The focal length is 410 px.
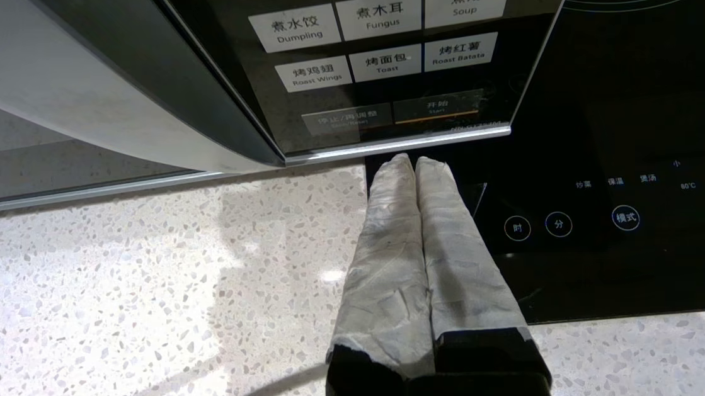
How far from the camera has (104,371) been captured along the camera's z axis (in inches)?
8.23

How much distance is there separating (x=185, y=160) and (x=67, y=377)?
154mm

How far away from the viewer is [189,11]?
4.11 inches

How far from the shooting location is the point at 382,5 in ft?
0.347

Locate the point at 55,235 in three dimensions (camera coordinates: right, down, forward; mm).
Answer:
(-166, 21, 238)

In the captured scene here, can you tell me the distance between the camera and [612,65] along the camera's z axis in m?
0.212

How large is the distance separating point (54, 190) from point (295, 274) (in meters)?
0.122

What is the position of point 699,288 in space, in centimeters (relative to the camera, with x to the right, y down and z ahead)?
(15.4, 4.0, 17.3)

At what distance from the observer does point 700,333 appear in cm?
16.9

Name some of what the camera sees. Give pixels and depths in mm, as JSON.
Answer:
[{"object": "Start button", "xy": [436, 107], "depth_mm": 156}, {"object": "black keypad panel", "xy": [373, 39], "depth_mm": 118}]

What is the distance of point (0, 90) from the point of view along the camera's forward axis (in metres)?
0.088

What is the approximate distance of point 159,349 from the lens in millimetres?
208

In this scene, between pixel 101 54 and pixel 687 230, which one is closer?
pixel 101 54

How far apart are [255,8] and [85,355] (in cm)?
20.1

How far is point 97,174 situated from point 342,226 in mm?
115

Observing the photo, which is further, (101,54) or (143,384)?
(143,384)

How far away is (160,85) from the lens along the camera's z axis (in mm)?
99
